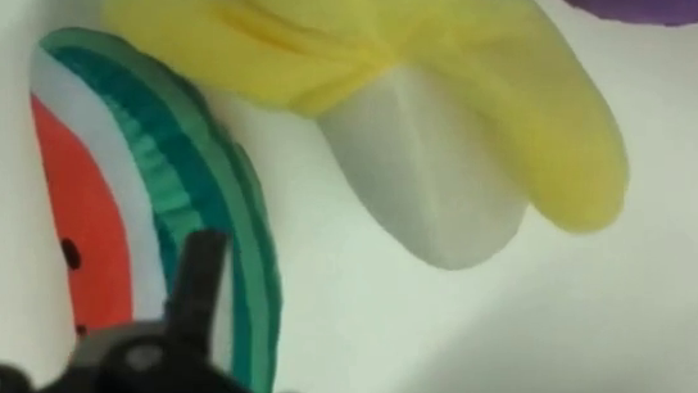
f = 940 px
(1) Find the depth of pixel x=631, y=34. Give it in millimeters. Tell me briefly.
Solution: Estimated at 251 mm.
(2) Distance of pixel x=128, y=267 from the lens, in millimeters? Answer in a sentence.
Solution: It's roughly 220 mm from the lens.
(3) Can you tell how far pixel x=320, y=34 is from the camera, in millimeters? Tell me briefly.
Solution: Maybe 191 mm.
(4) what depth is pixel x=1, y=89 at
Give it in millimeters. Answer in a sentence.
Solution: Pixel x=1, y=89 sits about 244 mm away.
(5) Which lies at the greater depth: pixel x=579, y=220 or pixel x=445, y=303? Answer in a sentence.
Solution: Pixel x=445, y=303 is the more distant one.
